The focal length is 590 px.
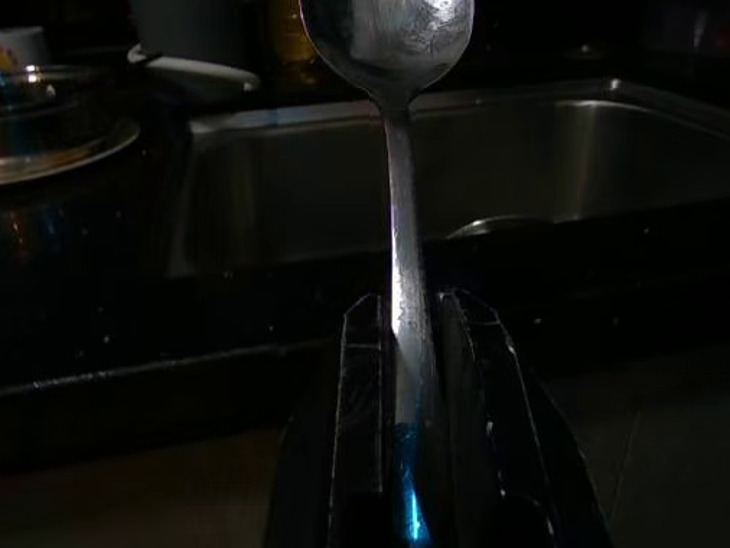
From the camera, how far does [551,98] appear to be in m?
0.69

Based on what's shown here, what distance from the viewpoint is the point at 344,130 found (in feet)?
2.12

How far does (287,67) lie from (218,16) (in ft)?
0.38

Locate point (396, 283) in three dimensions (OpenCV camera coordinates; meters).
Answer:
(0.006, 0.001, 0.107)

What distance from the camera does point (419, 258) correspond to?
0.362 ft

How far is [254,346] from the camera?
0.753 feet

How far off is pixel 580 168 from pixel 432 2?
608 millimetres

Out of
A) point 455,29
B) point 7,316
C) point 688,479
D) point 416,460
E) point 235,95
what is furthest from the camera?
point 235,95

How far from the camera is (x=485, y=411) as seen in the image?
74 millimetres

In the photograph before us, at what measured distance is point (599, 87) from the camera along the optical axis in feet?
2.30

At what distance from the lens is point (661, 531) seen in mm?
408

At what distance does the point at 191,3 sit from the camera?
575mm

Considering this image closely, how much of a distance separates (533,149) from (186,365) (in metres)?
0.57

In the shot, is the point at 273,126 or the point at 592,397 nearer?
the point at 592,397

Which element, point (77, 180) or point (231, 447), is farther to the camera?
point (77, 180)

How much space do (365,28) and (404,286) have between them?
2.85 inches

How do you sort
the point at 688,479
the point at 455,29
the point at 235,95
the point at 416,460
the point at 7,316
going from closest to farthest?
the point at 416,460 < the point at 455,29 < the point at 7,316 < the point at 688,479 < the point at 235,95

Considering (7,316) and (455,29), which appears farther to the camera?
(7,316)

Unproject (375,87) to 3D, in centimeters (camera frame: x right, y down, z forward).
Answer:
(0.3, -4.6, 14.3)

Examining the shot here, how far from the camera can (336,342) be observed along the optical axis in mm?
91

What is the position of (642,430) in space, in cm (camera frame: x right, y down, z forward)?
(16.4, 9.2, 34.8)

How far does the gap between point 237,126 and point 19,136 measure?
0.24 metres

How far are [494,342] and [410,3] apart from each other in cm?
9.3
